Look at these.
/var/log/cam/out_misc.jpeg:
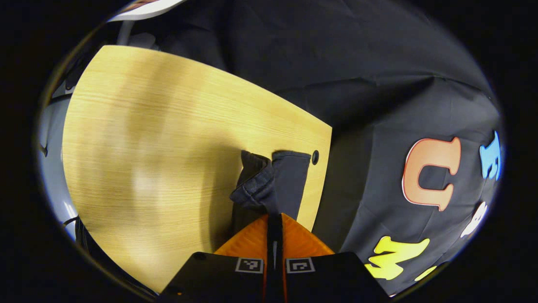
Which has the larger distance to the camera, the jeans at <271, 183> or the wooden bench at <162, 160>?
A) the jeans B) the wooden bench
B
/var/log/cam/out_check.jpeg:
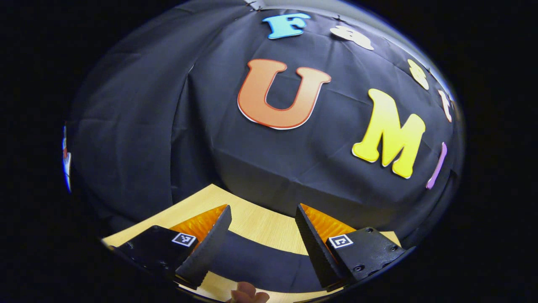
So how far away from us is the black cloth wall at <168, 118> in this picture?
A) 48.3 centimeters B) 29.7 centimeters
A
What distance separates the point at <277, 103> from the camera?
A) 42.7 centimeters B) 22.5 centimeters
A
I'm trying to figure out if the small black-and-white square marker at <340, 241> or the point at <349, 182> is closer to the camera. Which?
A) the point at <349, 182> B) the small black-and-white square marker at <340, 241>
B
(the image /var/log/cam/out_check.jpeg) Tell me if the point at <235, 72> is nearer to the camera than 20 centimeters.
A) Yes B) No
B
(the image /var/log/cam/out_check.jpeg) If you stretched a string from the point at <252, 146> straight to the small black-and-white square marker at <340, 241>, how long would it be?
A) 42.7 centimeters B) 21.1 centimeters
A
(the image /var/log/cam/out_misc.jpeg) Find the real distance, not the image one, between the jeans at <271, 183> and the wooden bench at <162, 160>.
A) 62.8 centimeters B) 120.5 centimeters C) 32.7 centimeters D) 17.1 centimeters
D
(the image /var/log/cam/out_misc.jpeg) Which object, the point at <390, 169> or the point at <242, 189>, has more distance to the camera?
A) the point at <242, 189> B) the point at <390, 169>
B
